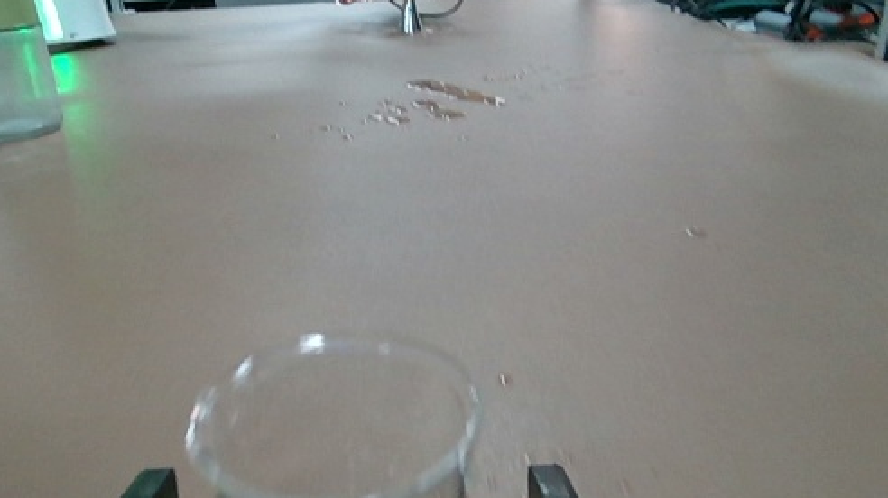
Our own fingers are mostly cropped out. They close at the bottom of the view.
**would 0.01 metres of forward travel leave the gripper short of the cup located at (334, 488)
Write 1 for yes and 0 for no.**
1

